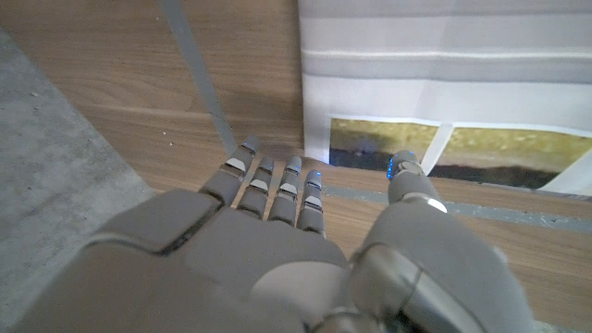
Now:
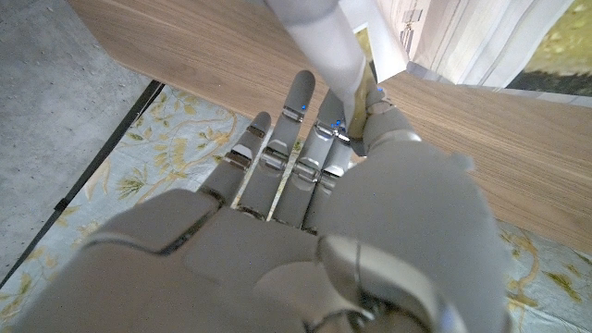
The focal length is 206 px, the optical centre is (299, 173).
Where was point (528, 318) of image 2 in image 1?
out of view
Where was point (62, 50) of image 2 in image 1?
hidden
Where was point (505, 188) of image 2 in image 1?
out of view
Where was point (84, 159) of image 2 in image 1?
out of view
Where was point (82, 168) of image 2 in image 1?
out of view
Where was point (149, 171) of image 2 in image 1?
out of view
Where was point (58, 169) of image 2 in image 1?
out of view
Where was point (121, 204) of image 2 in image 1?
out of view
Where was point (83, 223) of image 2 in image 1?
out of view
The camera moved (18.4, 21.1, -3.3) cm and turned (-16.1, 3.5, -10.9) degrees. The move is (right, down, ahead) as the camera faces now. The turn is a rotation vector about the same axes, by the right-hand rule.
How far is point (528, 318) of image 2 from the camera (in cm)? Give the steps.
Match in image 1: out of view, so can't triangulate
Estimated depth ≈ 32.5 cm
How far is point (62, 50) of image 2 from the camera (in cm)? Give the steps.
Match in image 1: hidden, so can't triangulate
Estimated depth ≈ 45.0 cm
